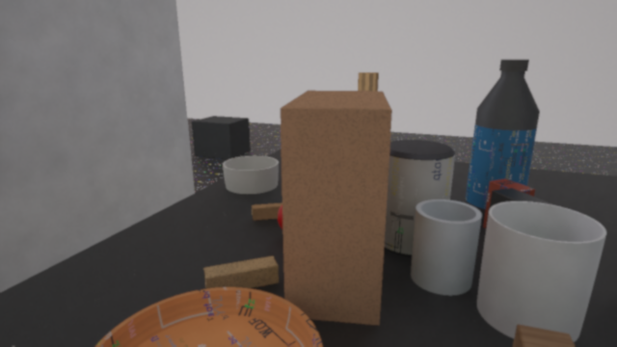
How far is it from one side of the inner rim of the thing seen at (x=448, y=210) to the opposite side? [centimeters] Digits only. 4.6
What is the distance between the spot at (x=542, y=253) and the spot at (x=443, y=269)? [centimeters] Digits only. 8.7
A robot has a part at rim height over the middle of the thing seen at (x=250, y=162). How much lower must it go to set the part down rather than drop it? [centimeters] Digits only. 3.0
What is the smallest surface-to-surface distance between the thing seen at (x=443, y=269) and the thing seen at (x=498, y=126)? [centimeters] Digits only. 13.6
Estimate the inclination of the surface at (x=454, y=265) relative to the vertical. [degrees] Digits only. 0
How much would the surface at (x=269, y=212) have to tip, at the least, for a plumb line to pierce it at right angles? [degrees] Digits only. 89
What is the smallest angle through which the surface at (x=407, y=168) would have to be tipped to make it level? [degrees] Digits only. 90
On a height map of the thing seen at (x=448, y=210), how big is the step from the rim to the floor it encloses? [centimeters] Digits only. 6.5
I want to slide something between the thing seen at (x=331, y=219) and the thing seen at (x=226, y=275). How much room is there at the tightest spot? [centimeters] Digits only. 1.6
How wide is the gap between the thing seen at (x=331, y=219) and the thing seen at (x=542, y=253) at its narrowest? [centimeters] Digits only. 8.0
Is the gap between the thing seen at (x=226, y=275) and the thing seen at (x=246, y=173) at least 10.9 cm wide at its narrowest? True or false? True.
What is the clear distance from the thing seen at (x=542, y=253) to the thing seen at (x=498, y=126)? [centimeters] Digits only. 15.0
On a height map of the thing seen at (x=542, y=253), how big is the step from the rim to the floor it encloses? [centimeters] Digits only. 7.5
